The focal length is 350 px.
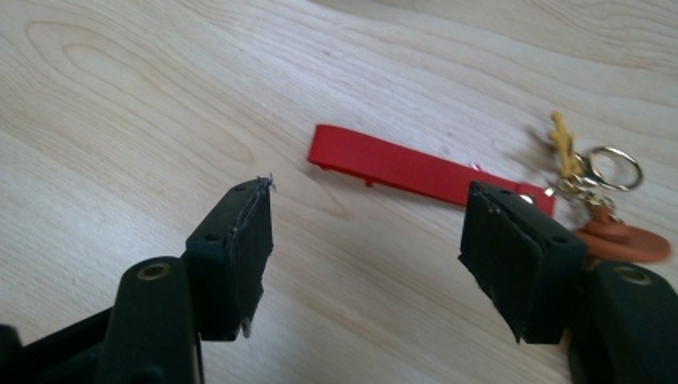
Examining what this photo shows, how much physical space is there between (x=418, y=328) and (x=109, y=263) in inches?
5.23

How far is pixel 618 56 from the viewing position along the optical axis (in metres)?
0.166

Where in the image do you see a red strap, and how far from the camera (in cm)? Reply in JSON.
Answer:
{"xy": [400, 168], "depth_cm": 14.3}

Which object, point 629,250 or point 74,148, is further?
point 74,148

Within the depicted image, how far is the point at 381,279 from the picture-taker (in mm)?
148

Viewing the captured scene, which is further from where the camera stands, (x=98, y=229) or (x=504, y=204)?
(x=98, y=229)

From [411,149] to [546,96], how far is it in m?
0.074

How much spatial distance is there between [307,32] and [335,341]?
0.139 metres

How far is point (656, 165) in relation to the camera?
158 mm

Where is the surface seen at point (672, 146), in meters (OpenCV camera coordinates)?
(0.155, -0.021, 0.160)

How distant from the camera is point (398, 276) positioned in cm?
14.8

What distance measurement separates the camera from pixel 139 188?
15.1cm

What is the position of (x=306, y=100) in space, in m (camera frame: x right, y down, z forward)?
(-0.015, -0.042, 0.159)

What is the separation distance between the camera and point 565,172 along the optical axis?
154 mm

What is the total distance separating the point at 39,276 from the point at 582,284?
19.0 cm

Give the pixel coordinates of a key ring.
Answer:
(613, 170)

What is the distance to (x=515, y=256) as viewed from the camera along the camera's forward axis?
7.4 centimetres

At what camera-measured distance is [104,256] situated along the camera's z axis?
146 millimetres

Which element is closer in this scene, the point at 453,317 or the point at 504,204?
the point at 504,204

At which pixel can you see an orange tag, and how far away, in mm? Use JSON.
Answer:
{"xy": [629, 244], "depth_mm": 128}
